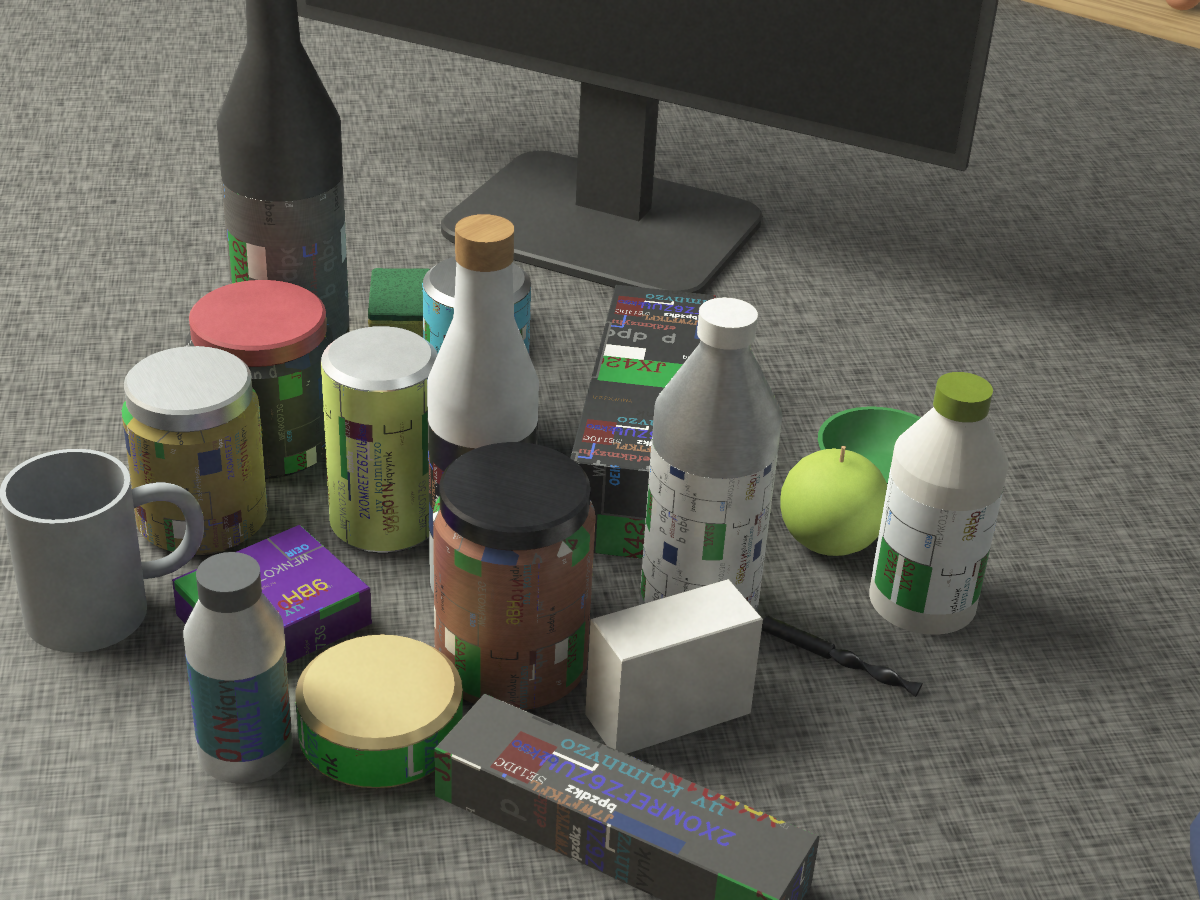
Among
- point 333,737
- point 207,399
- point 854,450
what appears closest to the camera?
point 333,737

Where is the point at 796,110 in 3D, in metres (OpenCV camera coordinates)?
(0.141, -0.244, 1.258)

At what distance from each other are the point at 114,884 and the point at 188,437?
260 millimetres

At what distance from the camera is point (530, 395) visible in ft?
3.056

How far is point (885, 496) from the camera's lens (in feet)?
3.390

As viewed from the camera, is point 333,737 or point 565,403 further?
point 565,403

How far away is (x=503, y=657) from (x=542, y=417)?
0.290 m

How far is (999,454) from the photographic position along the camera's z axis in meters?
0.954

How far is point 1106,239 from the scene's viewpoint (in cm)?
140.9

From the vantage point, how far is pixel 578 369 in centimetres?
121.4

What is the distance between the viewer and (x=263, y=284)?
1096mm

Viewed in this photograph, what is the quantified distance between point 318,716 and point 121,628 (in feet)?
0.505

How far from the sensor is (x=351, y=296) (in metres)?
1.281

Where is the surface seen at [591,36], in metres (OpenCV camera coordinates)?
(-0.006, -0.307, 1.299)

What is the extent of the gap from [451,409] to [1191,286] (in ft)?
2.276

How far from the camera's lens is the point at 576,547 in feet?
2.897

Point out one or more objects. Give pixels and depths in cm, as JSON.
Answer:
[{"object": "box", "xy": [672, 666], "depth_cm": 89.0}, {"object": "bottle", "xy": [237, 673], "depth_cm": 84.1}]

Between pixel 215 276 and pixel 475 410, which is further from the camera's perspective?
pixel 215 276
